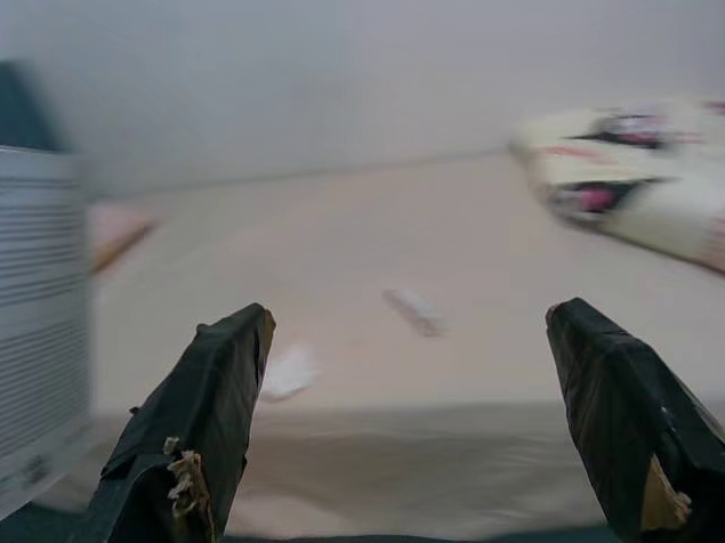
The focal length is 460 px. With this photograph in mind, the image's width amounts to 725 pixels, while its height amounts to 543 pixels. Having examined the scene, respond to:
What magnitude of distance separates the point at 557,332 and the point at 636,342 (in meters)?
0.021

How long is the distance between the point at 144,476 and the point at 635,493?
7.0 cm

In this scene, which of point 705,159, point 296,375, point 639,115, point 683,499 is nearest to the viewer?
point 683,499

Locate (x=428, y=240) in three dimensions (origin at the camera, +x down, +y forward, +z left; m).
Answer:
(-0.059, 0.862, -0.123)

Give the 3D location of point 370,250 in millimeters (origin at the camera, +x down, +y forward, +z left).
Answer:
(-40, 868, -15)

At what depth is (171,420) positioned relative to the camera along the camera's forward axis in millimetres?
67

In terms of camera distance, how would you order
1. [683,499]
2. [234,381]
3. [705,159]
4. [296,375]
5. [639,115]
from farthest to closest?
[639,115] > [705,159] > [296,375] > [234,381] > [683,499]

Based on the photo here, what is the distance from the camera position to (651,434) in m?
0.066

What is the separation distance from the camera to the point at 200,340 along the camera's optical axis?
8.3 cm

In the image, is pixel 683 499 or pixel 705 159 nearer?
pixel 683 499

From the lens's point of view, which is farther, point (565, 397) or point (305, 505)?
point (305, 505)

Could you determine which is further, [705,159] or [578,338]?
[705,159]

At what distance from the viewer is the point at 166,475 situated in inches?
2.45

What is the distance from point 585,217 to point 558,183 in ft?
0.300

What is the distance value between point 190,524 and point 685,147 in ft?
3.582

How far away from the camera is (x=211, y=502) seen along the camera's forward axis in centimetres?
6.9

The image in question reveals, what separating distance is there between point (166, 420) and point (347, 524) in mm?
676

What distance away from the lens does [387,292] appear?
75.3cm

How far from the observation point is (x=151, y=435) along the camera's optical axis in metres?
0.066

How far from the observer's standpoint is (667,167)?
85.2 cm

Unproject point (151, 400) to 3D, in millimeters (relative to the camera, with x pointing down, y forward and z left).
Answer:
(20, 72, 33)

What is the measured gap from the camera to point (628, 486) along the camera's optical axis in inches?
2.81
